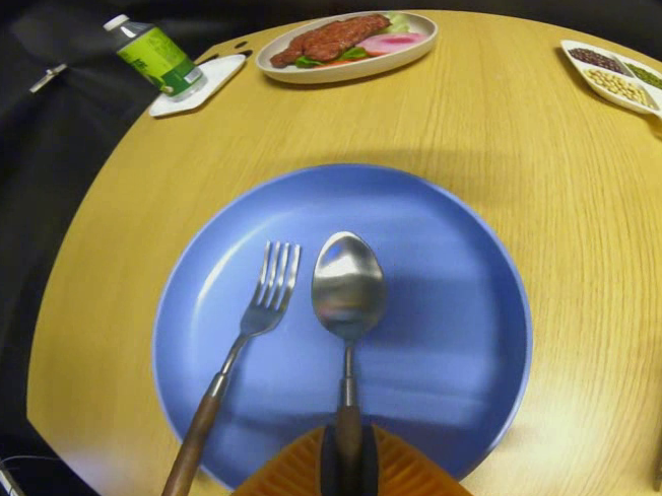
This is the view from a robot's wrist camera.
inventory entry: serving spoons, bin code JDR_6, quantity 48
Prompt: How far back from the lens is the small white tray located at (214, 82), in meters?
Response: 0.365

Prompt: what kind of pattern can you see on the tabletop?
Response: it has a light wood grain pattern with fine streaks.

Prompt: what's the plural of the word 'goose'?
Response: geese

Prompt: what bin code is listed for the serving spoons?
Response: JDR_6

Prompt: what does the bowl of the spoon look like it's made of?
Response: it looks like it's made of shiny metal.

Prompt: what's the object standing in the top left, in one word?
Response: bottle

